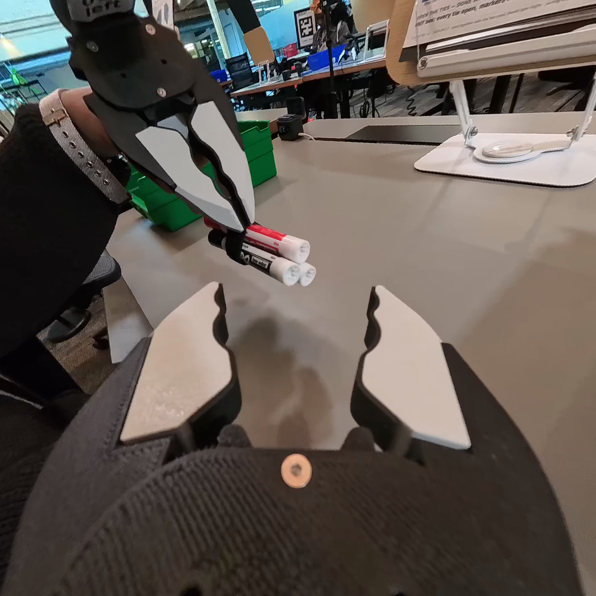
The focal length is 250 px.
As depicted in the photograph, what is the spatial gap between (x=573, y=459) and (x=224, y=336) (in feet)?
0.668

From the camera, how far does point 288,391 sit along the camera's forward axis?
0.676ft

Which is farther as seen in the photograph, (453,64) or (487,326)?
(453,64)

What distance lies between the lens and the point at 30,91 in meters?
4.340

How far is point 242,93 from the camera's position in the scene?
2.637 metres

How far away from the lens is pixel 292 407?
0.196 m

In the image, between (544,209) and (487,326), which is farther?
(544,209)

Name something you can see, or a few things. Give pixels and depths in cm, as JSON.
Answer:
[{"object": "grey table", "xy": [419, 258], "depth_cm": 28.0}, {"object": "black mat", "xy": [403, 132], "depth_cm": 57.4}]

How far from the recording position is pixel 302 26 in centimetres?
285.2

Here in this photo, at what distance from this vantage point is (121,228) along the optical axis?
1.827 feet

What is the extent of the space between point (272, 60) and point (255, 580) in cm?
310.4

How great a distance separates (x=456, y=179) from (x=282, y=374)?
390 mm

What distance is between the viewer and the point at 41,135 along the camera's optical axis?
0.680 feet

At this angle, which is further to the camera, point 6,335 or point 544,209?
point 544,209

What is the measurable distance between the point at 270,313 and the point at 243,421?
0.365ft

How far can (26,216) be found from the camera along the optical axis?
0.224 m

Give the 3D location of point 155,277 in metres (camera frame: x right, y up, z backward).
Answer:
(-0.216, 0.031, -0.379)

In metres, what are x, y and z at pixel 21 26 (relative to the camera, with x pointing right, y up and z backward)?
(-4.488, 4.413, -4.065)
